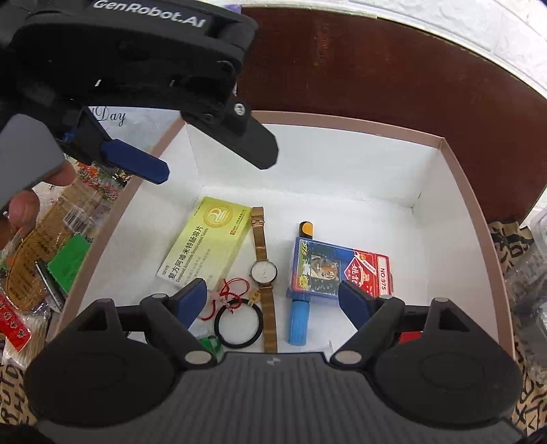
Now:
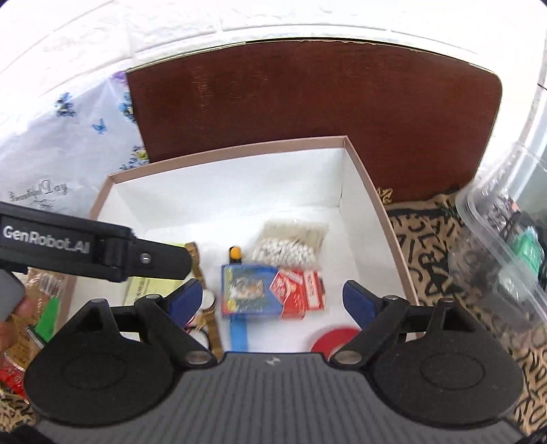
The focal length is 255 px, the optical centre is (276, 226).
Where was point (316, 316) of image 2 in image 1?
hidden
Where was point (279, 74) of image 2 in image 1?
[400, 59]
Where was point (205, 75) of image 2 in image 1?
[330, 35]
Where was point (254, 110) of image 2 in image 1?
[367, 86]
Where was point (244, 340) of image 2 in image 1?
[304, 324]
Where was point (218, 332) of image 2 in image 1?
[274, 311]
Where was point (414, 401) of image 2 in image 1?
on the gripper
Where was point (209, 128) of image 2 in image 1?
[316, 89]
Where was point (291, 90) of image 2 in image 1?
[406, 78]
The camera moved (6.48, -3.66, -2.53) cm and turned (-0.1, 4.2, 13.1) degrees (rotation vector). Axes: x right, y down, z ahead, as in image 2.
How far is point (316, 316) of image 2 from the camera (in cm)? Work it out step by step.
Match in image 1: hidden, so can't triangulate
Estimated depth ≈ 28.0 cm
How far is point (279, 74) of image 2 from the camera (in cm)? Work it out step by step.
Match in image 1: (400, 59)
Lens distortion: too large to triangulate
Estimated depth ≈ 22.2 cm
